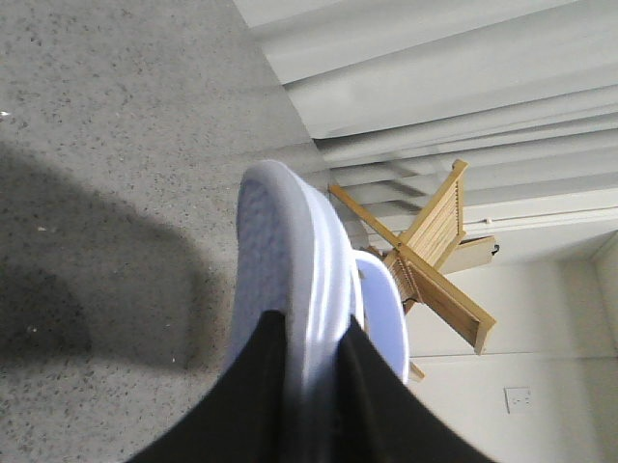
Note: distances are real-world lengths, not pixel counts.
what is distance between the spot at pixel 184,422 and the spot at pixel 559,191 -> Looks like 50.6 in.
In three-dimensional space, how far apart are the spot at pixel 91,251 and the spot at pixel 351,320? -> Somewhere around 9.1 in.
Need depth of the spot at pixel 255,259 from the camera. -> It's roughly 5.5 in from the lens.
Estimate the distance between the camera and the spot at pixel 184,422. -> 2.7 in.
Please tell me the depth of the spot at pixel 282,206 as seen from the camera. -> 4.9 in from the camera.
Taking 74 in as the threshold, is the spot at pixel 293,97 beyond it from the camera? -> Nope.
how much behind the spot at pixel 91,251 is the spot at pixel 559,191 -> Depth difference is 35.2 in.
